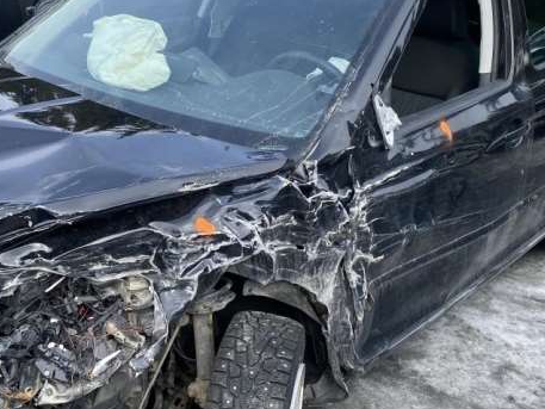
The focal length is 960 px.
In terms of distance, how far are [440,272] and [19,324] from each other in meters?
1.74

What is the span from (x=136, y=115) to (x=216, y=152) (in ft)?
1.36

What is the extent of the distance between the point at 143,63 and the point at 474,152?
1.26 metres

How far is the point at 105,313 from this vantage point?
8.25ft

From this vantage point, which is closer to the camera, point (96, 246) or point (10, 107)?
point (96, 246)

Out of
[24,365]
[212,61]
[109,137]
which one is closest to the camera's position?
[24,365]

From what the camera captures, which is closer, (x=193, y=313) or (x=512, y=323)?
(x=193, y=313)

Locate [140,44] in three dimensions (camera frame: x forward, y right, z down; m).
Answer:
(3.61, -0.50, -0.60)

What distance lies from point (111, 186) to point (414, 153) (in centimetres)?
115

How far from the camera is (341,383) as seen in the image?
10.3 feet

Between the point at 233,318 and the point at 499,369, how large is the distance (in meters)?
1.72

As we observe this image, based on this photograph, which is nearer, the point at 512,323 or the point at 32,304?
the point at 32,304

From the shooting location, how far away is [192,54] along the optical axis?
138 inches

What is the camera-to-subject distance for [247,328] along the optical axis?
277 cm

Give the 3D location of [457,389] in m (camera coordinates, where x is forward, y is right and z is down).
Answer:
(3.92, 0.73, 0.74)

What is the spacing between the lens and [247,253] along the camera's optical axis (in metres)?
2.66

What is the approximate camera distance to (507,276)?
199 inches

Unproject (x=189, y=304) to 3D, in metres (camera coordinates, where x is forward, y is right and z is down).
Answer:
(2.59, -0.23, 0.27)

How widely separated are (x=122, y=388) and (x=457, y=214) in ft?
5.20

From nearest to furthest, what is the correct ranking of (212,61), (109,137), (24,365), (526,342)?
1. (24,365)
2. (109,137)
3. (212,61)
4. (526,342)

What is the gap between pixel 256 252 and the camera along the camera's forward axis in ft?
8.80

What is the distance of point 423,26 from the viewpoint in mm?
3823

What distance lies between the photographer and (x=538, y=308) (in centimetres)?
471
